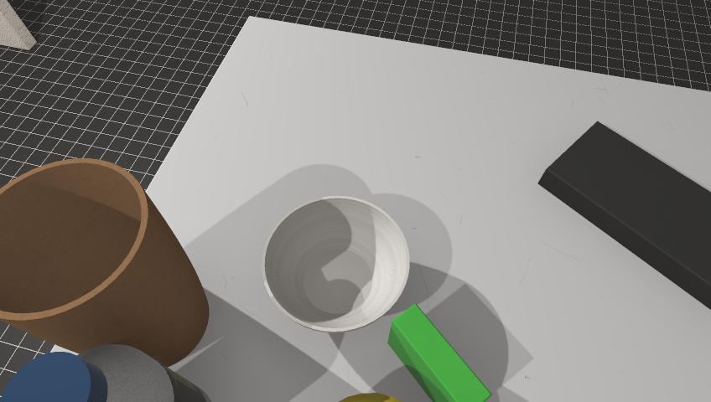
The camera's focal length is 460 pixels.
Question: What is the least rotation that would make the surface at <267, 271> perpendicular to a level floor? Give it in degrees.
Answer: 17

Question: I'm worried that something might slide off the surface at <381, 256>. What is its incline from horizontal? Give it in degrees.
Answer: 52

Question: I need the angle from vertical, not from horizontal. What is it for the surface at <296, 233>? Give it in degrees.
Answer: 29

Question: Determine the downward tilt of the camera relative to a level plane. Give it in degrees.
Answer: 58

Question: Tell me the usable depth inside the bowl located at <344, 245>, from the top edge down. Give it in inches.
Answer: 1.3

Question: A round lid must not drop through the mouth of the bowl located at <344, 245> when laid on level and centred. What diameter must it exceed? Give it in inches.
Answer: 3.3

